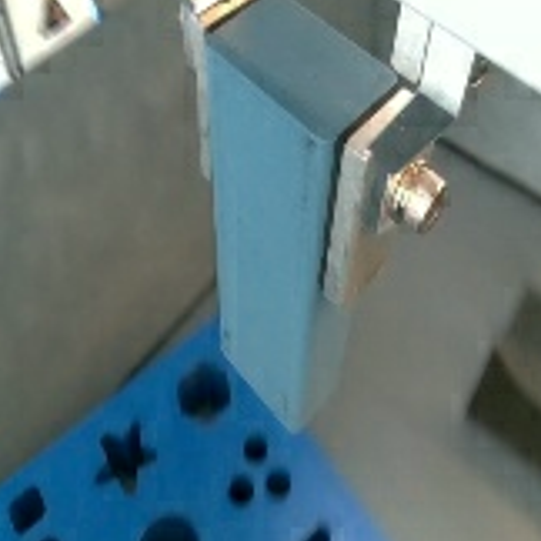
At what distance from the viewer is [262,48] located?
12.6 cm

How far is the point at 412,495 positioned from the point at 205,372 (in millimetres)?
180

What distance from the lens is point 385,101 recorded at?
11.8 centimetres

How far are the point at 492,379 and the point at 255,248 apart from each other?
32.1 cm

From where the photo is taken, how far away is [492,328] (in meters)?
0.490

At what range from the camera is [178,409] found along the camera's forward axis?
390 mm

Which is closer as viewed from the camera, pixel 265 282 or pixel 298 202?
pixel 298 202

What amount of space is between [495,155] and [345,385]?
0.288 m

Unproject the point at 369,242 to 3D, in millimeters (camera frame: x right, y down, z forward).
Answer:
(24, -5, 128)

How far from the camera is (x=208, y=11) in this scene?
5.24 inches

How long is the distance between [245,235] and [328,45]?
4.5 centimetres

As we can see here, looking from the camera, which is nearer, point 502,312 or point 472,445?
point 472,445

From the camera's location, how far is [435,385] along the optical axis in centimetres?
45.9

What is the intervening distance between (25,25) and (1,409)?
0.321 m

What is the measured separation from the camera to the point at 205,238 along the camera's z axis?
51.4cm

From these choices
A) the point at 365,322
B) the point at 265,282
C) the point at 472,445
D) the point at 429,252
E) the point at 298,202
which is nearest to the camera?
the point at 298,202

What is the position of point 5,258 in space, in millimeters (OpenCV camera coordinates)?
(-207, -7, 402)

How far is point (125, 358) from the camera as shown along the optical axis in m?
0.458

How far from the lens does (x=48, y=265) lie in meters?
0.421

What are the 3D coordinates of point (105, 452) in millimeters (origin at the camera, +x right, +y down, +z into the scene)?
(-123, 102, 379)

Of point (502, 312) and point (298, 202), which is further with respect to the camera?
point (502, 312)

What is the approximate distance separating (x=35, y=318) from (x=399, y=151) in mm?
374

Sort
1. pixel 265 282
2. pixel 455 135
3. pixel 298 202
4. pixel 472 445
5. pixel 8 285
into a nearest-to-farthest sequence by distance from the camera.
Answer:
pixel 298 202, pixel 265 282, pixel 8 285, pixel 472 445, pixel 455 135
